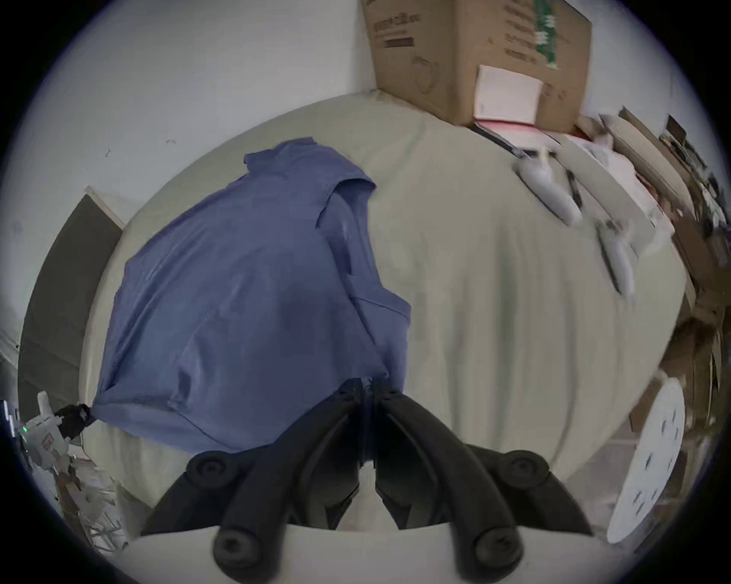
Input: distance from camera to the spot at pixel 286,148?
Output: approximately 13.8 inches
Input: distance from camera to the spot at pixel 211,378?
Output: approximately 6.9 inches
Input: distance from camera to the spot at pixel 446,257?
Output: approximately 8.1 inches
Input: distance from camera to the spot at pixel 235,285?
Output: approximately 8.9 inches
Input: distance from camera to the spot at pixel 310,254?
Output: approximately 8.9 inches
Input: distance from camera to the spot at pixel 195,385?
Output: approximately 6.7 inches
